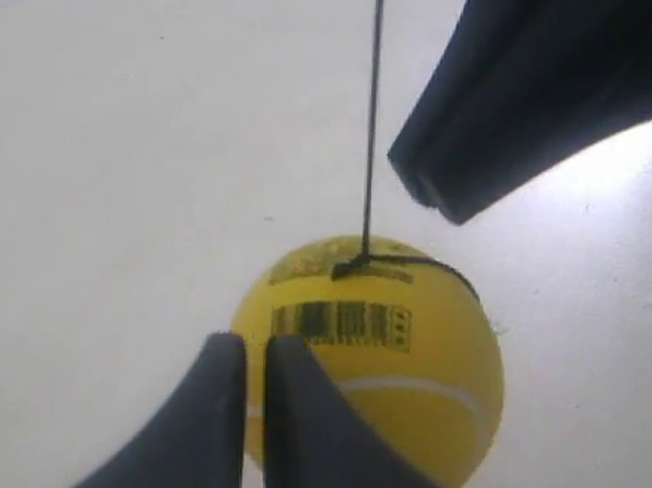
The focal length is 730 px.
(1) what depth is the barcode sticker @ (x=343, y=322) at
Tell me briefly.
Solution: Its depth is about 13.0 cm.
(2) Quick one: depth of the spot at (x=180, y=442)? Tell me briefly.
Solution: It's about 8.0 cm away.
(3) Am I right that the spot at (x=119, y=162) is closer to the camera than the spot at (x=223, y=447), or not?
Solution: nope
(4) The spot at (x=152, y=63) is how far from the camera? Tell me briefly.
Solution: Roughly 54.2 cm from the viewpoint.
